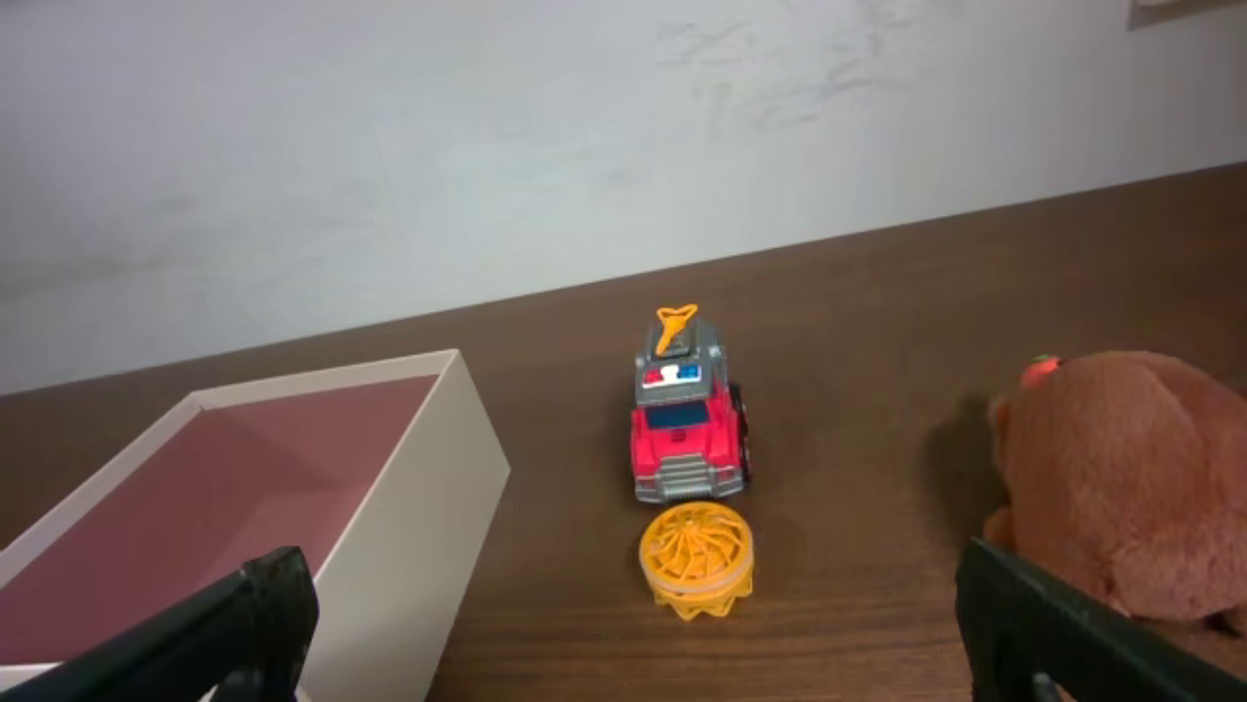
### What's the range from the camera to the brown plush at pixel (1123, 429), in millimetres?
214

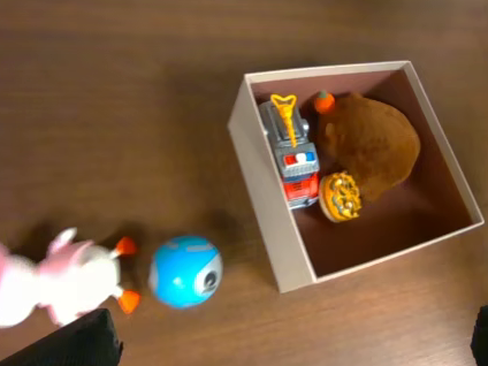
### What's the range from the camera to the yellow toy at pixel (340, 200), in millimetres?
380

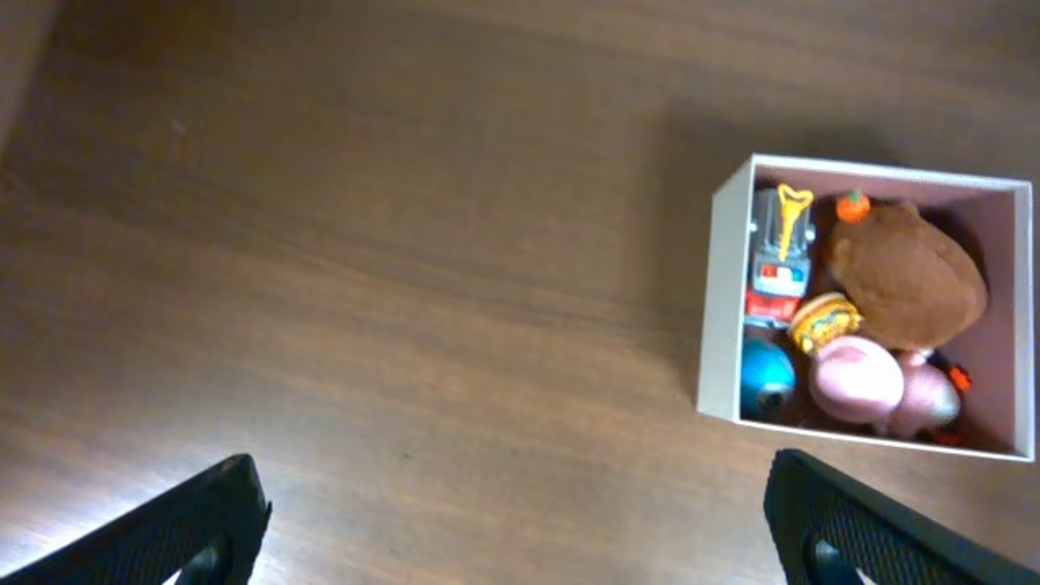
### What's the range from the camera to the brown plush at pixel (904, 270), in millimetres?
374

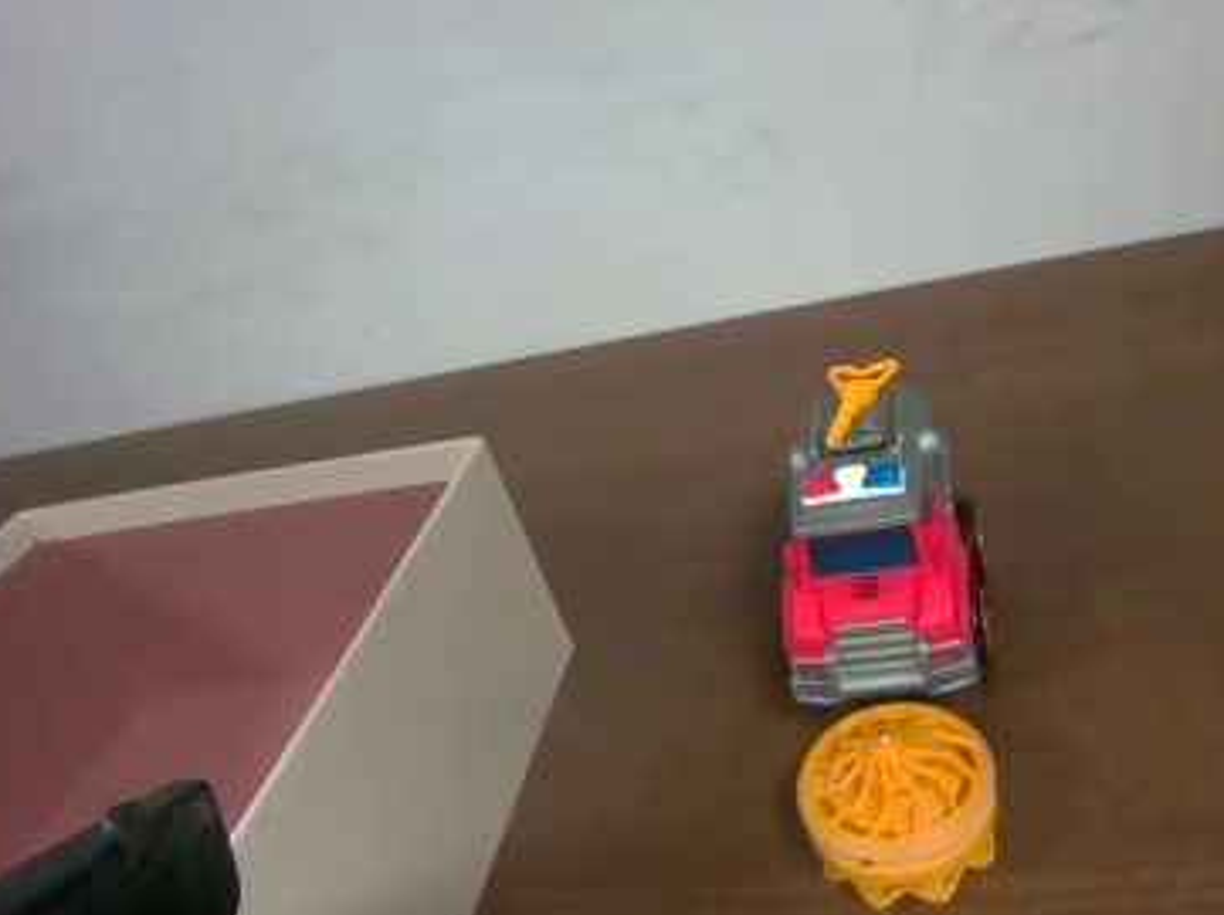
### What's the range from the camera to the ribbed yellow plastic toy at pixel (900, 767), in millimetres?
284

